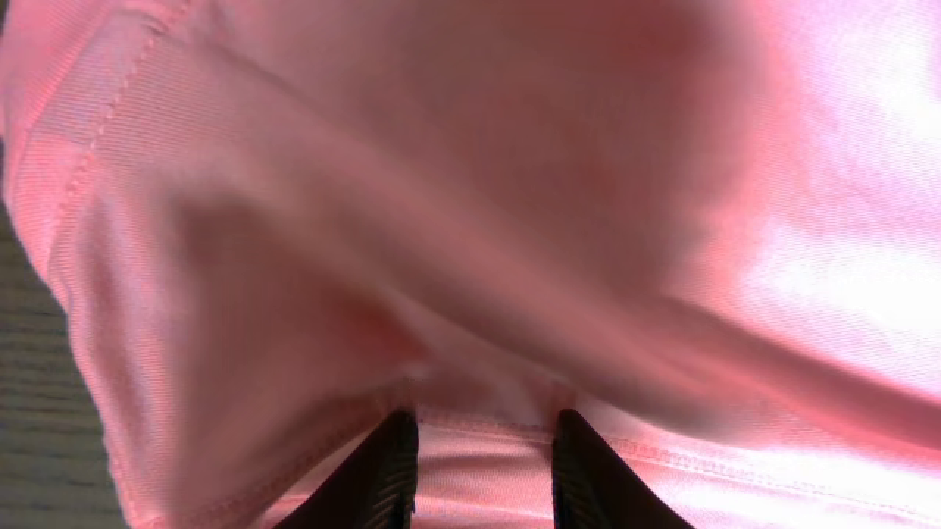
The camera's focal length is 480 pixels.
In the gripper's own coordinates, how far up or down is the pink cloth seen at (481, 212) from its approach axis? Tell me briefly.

Move 42 mm up.

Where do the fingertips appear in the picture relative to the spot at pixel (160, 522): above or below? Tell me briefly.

The fingertips appear above the spot at pixel (160, 522) in the picture.

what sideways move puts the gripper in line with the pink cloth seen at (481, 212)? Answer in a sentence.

The side-to-side move that centers the gripper on the pink cloth is 2 mm to the right.

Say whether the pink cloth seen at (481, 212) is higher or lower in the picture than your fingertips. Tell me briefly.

The pink cloth seen at (481, 212) is higher in the picture.

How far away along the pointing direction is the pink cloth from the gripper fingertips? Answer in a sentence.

Moving straight along its axis, the tool tip reaches the level of the pink cloth after 14 mm.

